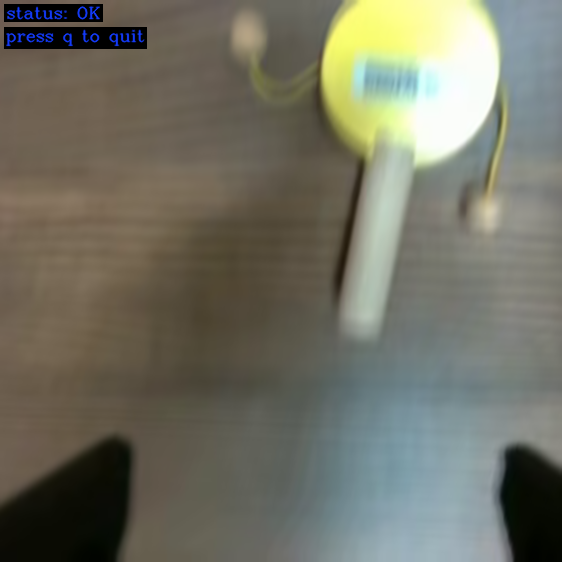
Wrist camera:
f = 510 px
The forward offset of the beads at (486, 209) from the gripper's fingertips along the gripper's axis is 8.2 centimetres.
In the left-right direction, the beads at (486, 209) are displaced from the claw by 5.3 centimetres right.
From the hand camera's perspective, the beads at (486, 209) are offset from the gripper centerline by 2.3 centimetres up.
